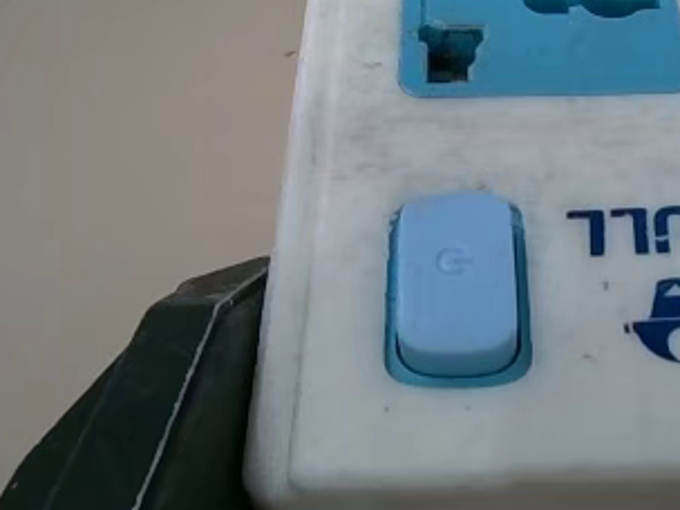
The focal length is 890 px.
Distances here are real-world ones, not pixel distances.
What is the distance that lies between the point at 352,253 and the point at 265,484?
2.2 cm

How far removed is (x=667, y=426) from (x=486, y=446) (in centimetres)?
1.5

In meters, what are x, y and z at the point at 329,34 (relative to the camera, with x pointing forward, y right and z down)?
(0.101, -0.001, -0.025)

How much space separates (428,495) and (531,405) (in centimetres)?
1.1

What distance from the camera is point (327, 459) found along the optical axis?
0.07 meters

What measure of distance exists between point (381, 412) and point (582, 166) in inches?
1.24

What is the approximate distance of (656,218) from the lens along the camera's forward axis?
0.08m

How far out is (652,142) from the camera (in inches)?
3.34

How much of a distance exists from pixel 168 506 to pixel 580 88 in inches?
2.24

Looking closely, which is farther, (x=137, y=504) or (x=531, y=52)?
(x=531, y=52)

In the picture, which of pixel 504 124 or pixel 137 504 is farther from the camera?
pixel 504 124

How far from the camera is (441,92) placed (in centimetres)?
9.2

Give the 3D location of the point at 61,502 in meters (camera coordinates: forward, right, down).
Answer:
(0.065, -0.019, 0.017)

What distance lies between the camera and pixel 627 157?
0.08 metres

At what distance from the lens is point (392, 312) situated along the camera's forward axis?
7.7 cm

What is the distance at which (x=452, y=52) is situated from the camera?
3.93 inches

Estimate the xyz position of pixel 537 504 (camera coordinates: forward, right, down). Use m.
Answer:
(0.071, 0.016, 0.020)

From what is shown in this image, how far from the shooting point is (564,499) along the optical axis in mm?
70

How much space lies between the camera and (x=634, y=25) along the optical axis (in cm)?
9.5
